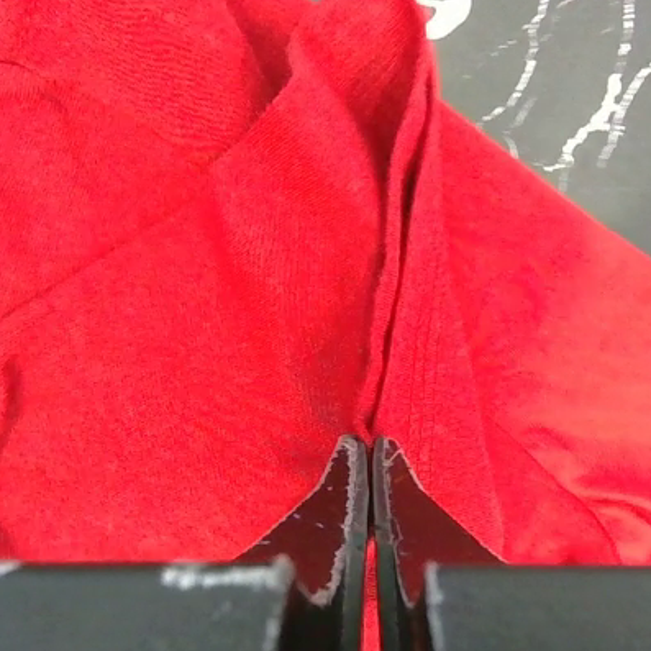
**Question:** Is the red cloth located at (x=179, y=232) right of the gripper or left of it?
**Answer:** left

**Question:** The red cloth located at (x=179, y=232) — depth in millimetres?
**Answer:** roughly 148 millimeters

